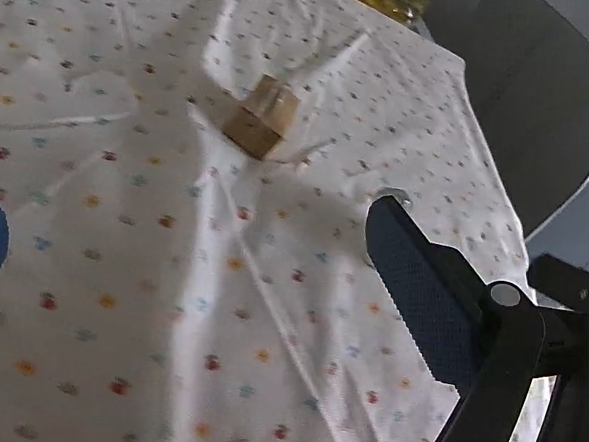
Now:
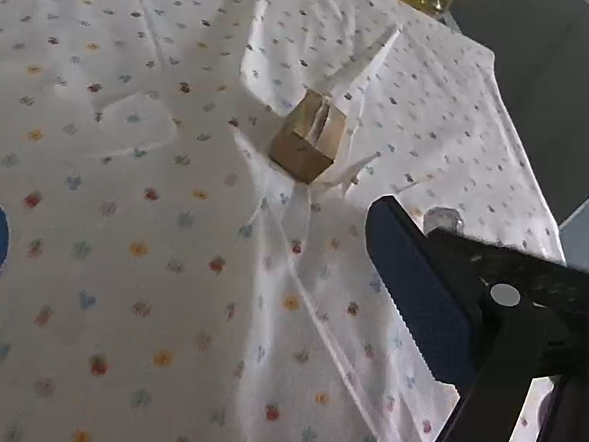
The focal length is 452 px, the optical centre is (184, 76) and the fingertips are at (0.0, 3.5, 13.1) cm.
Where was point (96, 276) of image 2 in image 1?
[52, 223]
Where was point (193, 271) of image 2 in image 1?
[143, 225]
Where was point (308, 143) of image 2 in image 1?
[257, 118]
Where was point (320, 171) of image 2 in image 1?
[270, 147]
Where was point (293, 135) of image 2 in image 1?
[244, 111]
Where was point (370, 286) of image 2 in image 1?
[317, 256]
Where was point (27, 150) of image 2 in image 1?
out of view
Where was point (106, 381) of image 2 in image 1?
[54, 316]
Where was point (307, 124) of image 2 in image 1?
[258, 102]
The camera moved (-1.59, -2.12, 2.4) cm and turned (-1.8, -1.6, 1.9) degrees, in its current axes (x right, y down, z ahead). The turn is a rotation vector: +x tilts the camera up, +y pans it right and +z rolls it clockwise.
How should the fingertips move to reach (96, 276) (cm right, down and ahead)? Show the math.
Same point in image 1: (52, 223)
Lens distortion: too large to triangulate
Estimated depth ~ 17.5 cm
Right of the camera ~ -3.7 cm
Down from the camera ~ 8.5 cm
Offset = (right, down, depth) - fingertips = (-3.7, 8.5, 17.5) - (0.0, 3.5, 13.1) = (-3.7, 5.0, 4.4) cm
If I closed now, would that point be between the fingertips? no
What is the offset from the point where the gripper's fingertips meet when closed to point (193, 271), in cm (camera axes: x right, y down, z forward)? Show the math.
Same point in image 1: (143, 225)
Lens distortion: too large to triangulate
Estimated depth ~ 18.9 cm
Right of the camera ~ 0.4 cm
Down from the camera ~ 8.7 cm
Offset = (right, down, depth) - fingertips = (0.4, 8.7, 18.9) - (0.0, 3.5, 13.1) = (0.4, 5.2, 5.8) cm
If I closed now, would that point be between the fingertips? no
